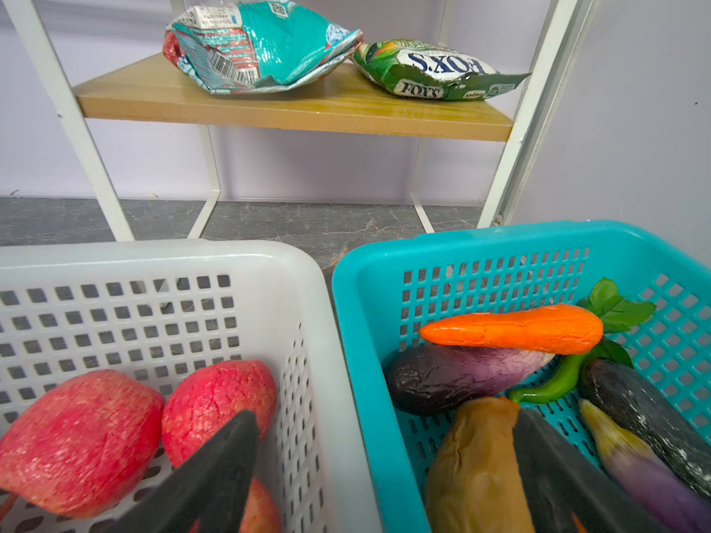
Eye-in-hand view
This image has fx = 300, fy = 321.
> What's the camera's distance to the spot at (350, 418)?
11.2 cm
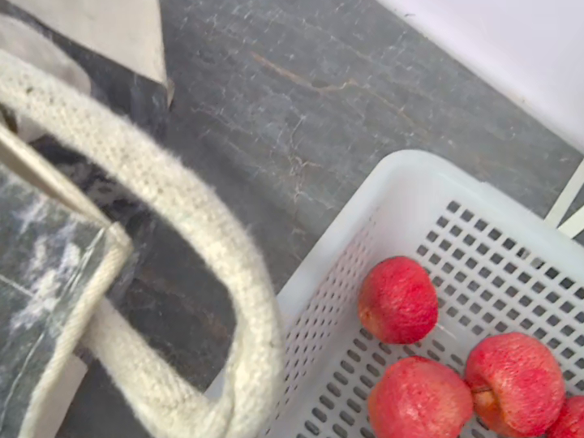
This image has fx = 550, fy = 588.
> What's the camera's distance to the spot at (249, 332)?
13.3 cm
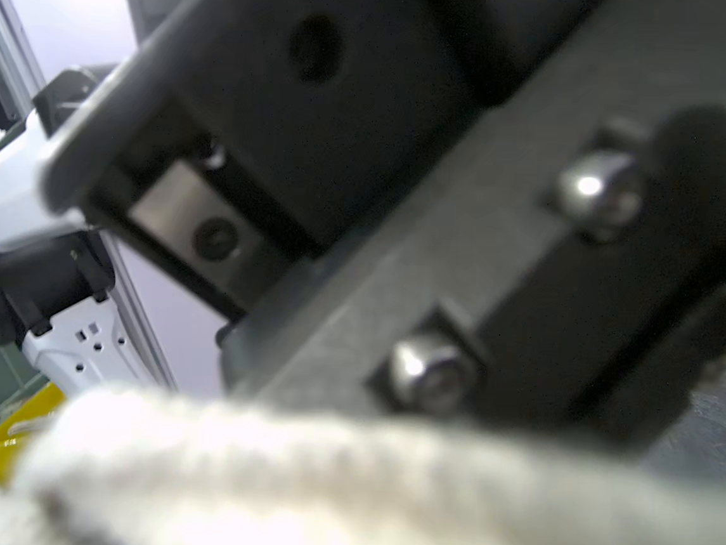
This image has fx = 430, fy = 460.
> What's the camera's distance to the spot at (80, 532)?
5.3 cm
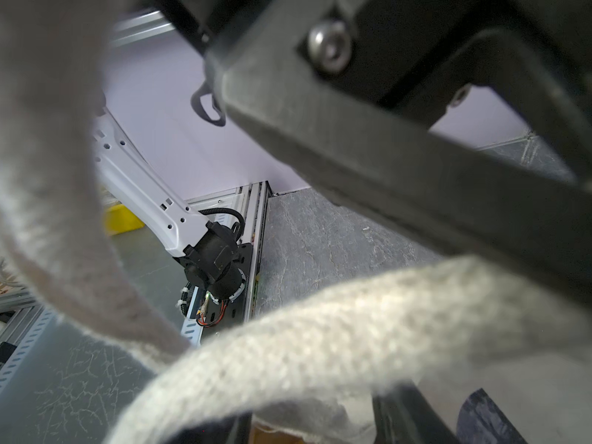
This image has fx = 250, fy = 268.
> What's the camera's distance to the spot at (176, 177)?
72.1 cm
